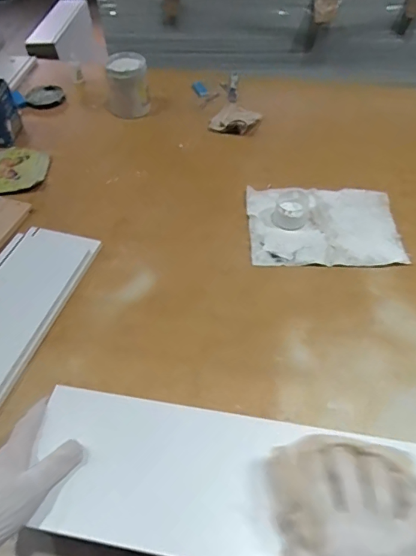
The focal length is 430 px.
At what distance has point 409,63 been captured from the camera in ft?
5.089

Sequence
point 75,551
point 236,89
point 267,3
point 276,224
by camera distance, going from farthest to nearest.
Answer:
point 267,3 > point 236,89 > point 276,224 > point 75,551

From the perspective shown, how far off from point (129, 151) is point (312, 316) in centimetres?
56.9

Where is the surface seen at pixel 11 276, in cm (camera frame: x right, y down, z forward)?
(-33.3, -0.3, 72.7)

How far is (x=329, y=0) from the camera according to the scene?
1.374 meters

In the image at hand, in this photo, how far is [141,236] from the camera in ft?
2.663

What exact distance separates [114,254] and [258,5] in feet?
3.945

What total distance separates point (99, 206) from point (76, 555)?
597 millimetres

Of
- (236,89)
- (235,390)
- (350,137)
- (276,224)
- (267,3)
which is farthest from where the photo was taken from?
(267,3)

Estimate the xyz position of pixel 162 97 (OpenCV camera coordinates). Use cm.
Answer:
(-11.7, -45.8, 109.0)

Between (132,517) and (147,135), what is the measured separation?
817mm

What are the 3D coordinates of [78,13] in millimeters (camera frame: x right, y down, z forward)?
(-647, -1323, 2146)

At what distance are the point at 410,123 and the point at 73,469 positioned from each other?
0.985 meters

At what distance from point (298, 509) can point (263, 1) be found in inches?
63.12

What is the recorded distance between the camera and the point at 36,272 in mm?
722

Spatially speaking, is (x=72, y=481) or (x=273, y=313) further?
(x=273, y=313)

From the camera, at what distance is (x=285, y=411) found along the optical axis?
0.591 m

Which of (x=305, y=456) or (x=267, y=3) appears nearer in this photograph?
(x=305, y=456)

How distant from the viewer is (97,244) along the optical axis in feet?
2.574

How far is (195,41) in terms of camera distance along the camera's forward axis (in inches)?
61.63

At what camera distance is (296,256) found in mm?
765

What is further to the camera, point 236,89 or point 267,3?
point 267,3

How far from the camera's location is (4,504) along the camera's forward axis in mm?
386
